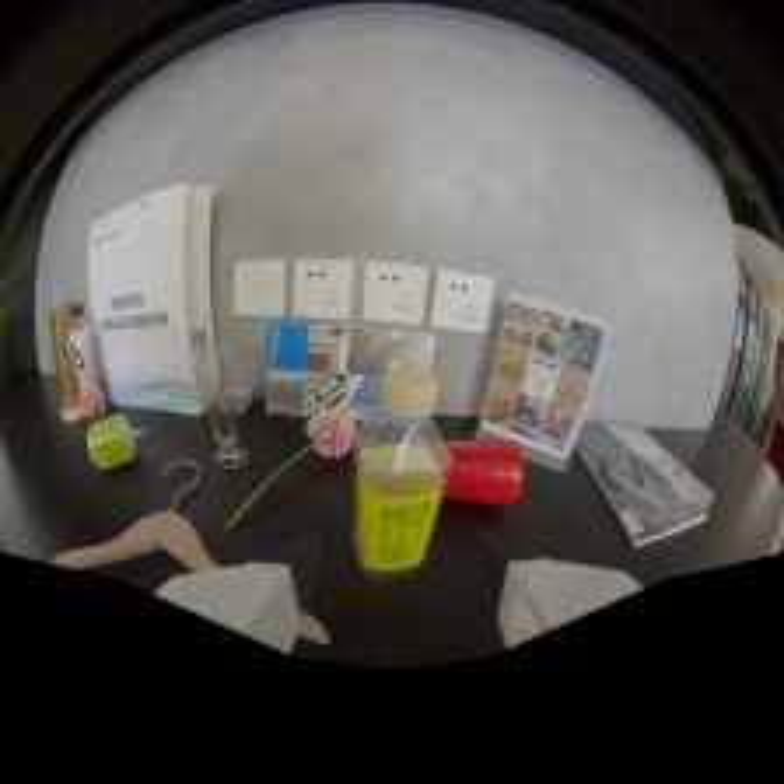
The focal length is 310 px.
The true width of the yellow bottle @ (400, 460) is five centimetres.
Seen from the camera, of the yellow bottle @ (400, 460) and the booklet @ (547, 362) the further one is the booklet.
